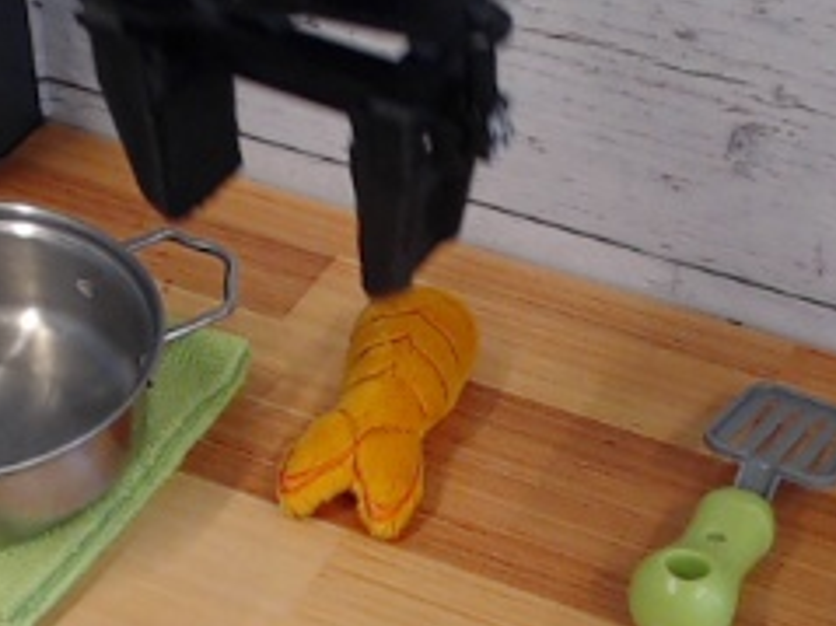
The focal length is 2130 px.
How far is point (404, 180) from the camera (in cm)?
41.4
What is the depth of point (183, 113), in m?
0.455
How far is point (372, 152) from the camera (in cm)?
41.4
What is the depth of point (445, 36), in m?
0.395
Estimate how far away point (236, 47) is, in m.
0.430
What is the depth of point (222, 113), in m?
0.467
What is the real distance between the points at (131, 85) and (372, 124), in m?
0.061
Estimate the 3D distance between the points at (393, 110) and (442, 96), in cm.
1.2
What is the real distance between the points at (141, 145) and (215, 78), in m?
0.024
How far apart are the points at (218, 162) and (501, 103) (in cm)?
8.7
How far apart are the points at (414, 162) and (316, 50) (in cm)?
3.4
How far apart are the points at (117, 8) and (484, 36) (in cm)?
8.4
